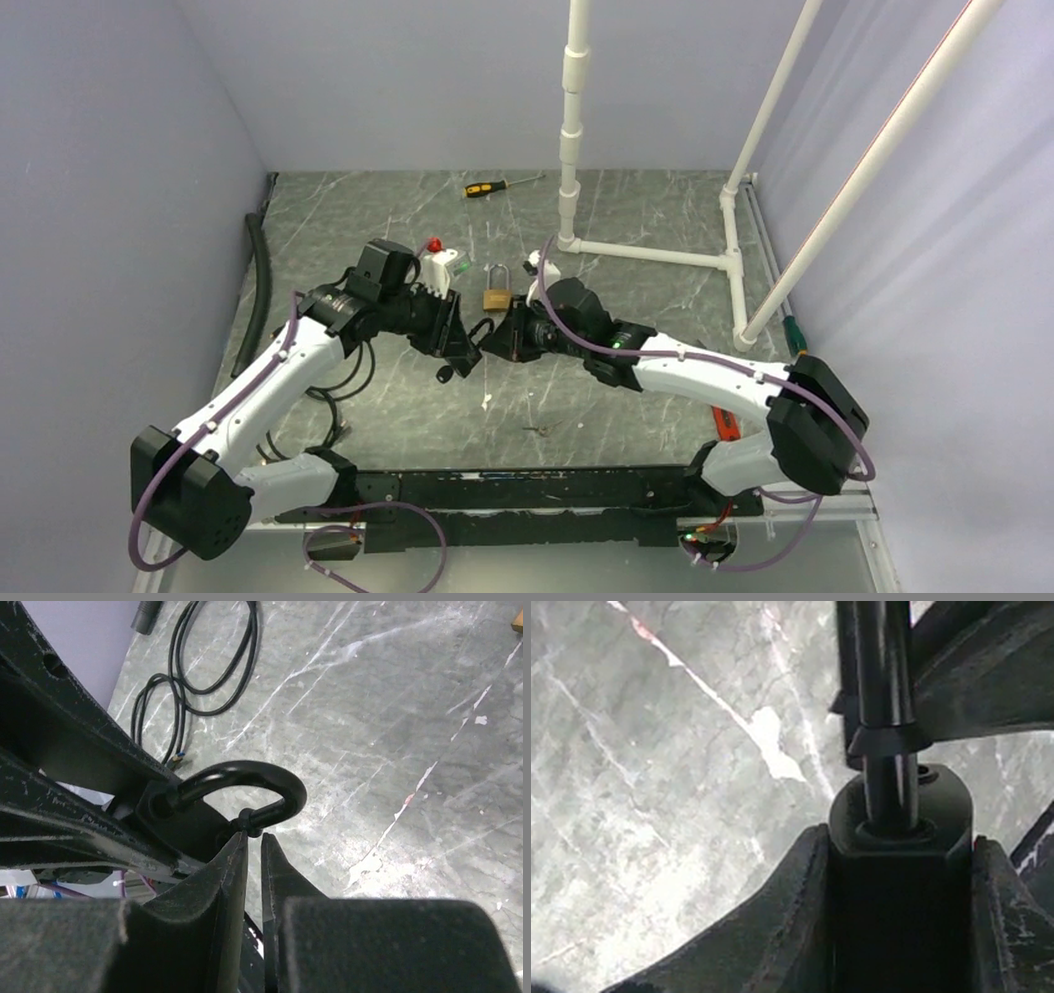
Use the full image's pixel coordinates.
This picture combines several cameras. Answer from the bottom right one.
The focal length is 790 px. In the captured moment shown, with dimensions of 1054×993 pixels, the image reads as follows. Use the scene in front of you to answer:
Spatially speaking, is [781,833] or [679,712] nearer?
[679,712]

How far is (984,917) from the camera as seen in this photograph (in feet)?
0.33

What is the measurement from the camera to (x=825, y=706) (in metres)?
0.32

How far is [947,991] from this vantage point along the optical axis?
12.2 cm

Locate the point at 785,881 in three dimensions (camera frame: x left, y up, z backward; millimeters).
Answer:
(1, -12, -119)

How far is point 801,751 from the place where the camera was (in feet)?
1.04

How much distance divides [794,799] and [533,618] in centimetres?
11.2

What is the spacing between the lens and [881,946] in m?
0.12

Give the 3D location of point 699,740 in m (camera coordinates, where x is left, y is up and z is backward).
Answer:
(0.033, 0.021, -0.303)

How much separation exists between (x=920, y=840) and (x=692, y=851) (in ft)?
0.65

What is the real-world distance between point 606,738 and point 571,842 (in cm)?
3.8

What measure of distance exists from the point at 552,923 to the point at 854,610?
21.5 centimetres

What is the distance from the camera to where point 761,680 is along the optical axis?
1.003ft

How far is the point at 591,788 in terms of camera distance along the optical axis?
293mm

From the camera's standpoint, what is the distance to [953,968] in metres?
0.12

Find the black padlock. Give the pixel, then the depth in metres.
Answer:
(876,608), 0.114 metres

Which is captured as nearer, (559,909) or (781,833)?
(559,909)
